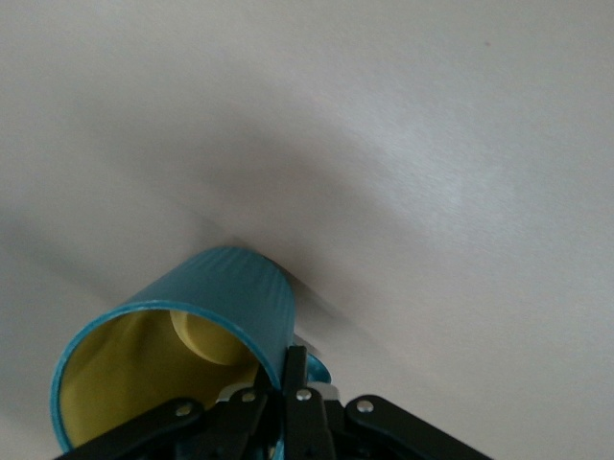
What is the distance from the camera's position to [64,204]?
210mm

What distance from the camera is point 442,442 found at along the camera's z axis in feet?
0.306

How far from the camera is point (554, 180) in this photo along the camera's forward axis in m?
0.187

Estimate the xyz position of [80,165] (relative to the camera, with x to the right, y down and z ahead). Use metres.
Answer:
(-0.127, -0.037, 0.204)

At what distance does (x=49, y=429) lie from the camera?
24.3cm

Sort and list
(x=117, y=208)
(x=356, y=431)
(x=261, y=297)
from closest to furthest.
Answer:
1. (x=356, y=431)
2. (x=261, y=297)
3. (x=117, y=208)

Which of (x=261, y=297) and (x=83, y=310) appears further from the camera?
(x=83, y=310)

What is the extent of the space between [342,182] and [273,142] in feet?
0.135

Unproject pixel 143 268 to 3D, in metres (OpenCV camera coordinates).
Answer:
(-0.096, 0.022, 0.214)

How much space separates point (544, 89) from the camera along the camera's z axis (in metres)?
0.178

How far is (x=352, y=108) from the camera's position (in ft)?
0.614

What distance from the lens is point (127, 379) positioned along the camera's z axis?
0.568 feet

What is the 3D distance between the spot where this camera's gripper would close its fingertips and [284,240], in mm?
68

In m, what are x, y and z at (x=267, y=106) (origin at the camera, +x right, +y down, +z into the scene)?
(-0.022, -0.064, 0.190)

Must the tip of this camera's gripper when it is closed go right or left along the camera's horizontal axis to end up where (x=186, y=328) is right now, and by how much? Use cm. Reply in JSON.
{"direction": "left", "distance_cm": 6.1}

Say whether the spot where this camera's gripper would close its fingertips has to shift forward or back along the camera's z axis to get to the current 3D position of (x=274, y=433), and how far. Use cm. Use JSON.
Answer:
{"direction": "back", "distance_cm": 3.6}

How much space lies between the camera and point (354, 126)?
7.44 inches

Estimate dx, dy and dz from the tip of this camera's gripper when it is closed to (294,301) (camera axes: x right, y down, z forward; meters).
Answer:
(0.002, -0.020, 0.046)

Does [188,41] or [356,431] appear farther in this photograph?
[188,41]

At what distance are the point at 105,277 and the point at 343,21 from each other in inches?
7.56

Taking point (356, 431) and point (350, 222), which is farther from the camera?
point (350, 222)

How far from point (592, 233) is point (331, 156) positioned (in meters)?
0.141

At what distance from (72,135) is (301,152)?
126 millimetres

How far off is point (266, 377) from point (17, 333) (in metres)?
0.192

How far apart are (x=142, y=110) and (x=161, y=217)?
5.7cm

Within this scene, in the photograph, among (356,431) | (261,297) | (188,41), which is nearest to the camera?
(356,431)

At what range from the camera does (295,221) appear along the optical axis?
20.1 centimetres
